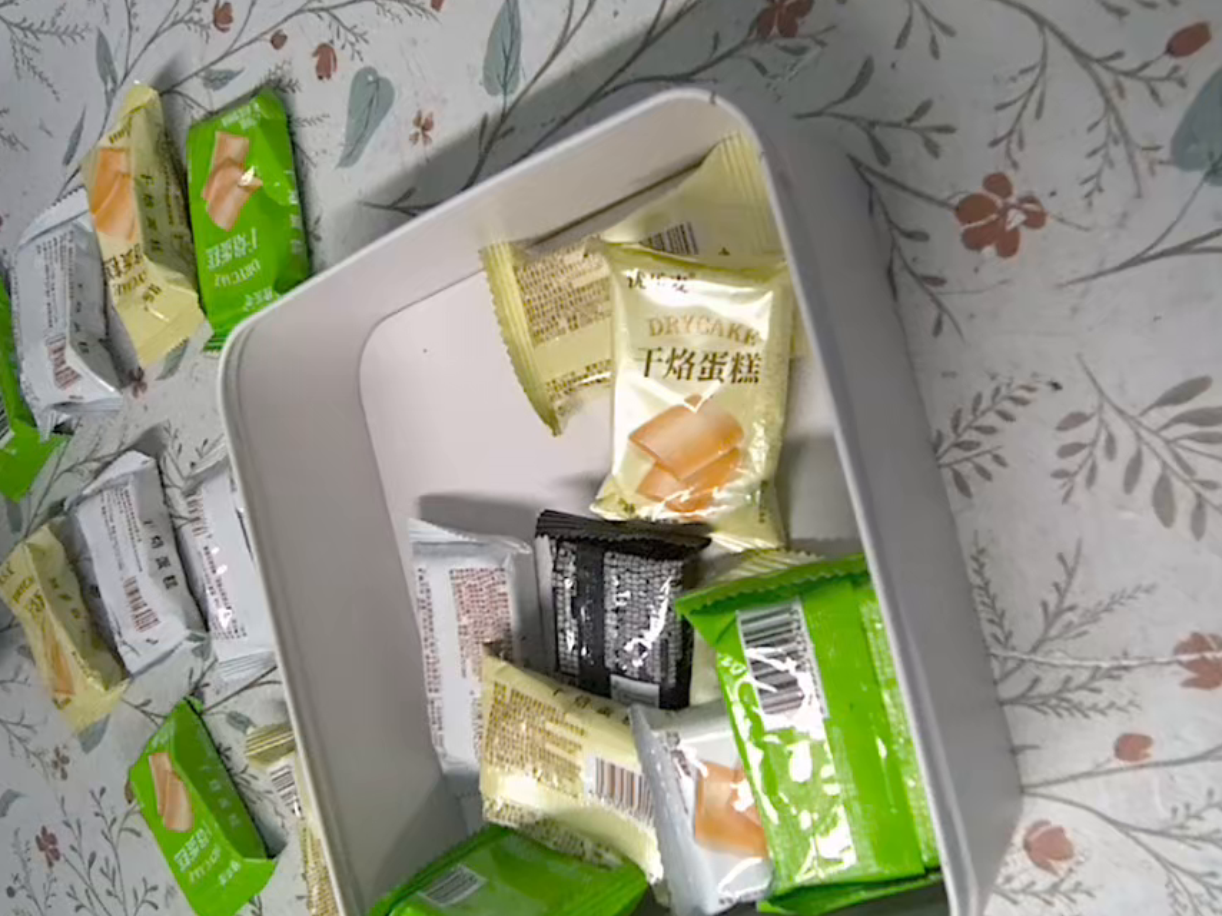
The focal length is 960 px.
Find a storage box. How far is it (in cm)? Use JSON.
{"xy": [379, 421], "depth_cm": 33.2}
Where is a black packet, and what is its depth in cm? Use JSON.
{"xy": [618, 564], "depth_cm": 26.4}
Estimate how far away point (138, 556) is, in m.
0.39
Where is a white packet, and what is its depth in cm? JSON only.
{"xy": [65, 355], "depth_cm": 39.1}
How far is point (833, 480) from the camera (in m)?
0.25
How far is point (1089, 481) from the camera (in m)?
0.23
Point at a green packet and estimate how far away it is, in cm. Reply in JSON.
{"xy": [789, 623], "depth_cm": 20.9}
